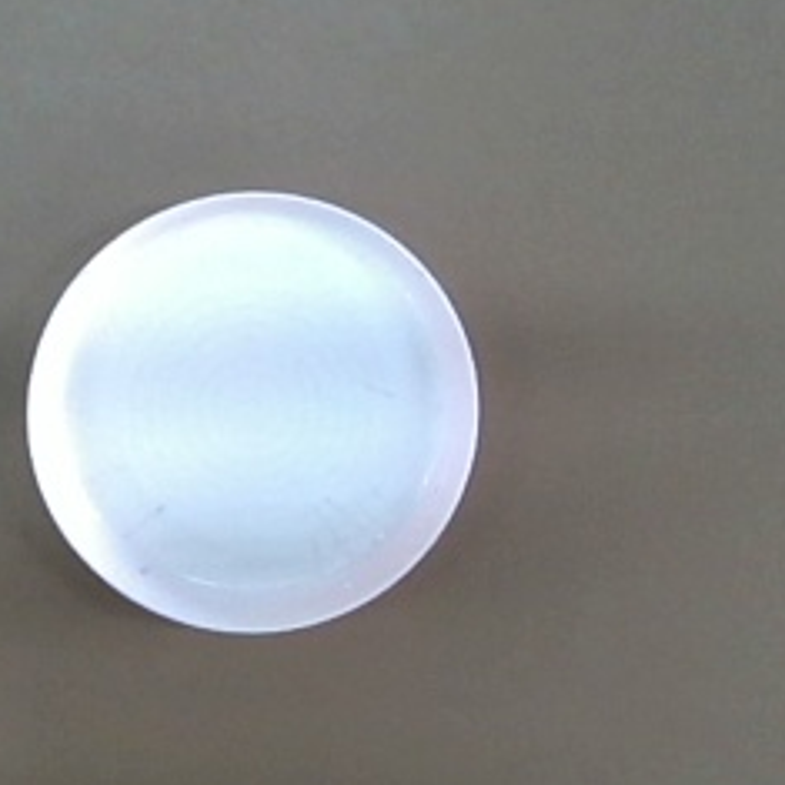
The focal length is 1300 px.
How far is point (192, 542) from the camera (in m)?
0.557
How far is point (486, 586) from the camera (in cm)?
56.4
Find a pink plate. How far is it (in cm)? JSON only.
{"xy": [252, 412], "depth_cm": 54.6}
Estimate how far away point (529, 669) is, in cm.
57.2
